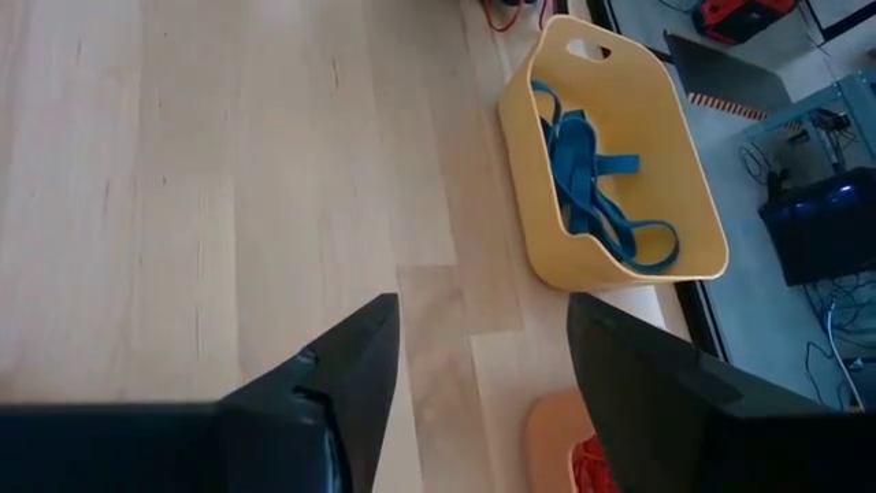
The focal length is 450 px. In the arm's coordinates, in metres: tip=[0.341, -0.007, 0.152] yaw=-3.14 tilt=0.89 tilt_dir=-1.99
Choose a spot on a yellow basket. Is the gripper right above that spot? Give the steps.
Yellow basket: pixel (619, 88)
Going straight down, the gripper lands at: (322, 389)
Offset right in the picture: about 0.222 m
Offset up in the picture: about 0.265 m
Picture right, in the arm's axes = (cos(yaw), sin(yaw)) = (cos(-3.14), sin(-3.14)) = (-1.000, -0.002)
Picture up, in the arm's axes = (-sin(yaw), cos(yaw)) = (0.002, -1.000)
Move = offset right * picture right + offset up * picture up = 0.222 * (-1.000, -0.002) + 0.265 * (0.002, -1.000) = (-0.221, -0.265) m
Goal = tip + move = (0.341, -0.007) + (-0.221, -0.265) = (0.120, -0.272) m
Length of the move = sqrt((-0.221)^2 + (-0.265)^2) = 0.345 m
Lined up (within 0.02 m)? 0.345 >= 0.02, so no
